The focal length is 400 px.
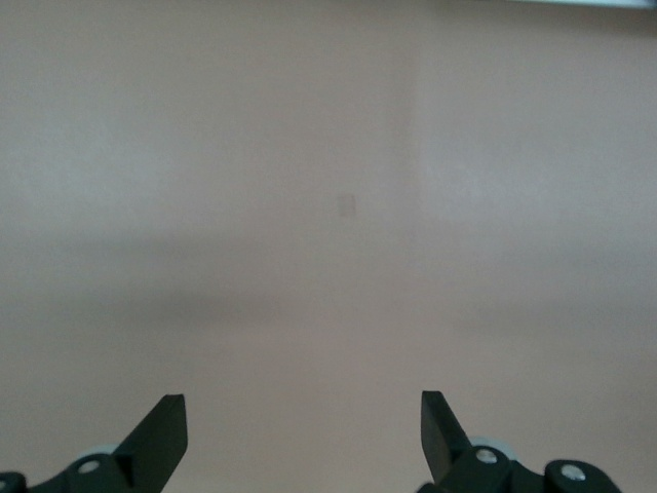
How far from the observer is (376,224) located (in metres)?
0.557

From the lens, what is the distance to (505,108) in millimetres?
543

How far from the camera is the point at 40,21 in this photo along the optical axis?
519mm

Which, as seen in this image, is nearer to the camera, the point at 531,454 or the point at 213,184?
the point at 213,184

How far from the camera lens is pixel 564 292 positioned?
57.2 centimetres

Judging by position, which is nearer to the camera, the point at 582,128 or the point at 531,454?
the point at 582,128

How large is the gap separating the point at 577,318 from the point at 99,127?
2.383 feet

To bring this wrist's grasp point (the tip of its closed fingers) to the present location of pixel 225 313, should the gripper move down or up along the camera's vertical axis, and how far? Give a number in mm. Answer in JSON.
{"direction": "down", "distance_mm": 27}

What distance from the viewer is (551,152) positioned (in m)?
0.550

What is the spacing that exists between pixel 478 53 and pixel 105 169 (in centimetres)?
53.3

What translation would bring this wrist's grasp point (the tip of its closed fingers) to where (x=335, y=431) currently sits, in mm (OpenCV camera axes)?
(16, 207, 425)

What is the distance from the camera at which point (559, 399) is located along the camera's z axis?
0.590 m

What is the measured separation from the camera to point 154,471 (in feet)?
0.407

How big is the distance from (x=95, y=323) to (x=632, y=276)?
77.6 cm

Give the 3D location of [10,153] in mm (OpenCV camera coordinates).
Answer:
(-436, -132, 536)

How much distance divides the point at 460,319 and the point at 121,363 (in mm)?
493

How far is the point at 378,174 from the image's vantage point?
54.9 cm

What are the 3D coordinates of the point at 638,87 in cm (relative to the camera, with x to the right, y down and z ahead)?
(42.1, -22.4, 54.3)

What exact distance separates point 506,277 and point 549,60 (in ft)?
0.996

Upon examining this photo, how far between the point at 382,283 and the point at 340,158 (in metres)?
0.185

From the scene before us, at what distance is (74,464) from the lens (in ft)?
0.343

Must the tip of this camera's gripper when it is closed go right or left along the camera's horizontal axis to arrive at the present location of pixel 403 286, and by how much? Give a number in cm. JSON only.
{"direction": "right", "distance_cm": 11.3}

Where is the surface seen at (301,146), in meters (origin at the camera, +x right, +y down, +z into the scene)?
(-0.041, -0.143, 0.543)

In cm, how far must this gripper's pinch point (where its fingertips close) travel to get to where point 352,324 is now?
41.1
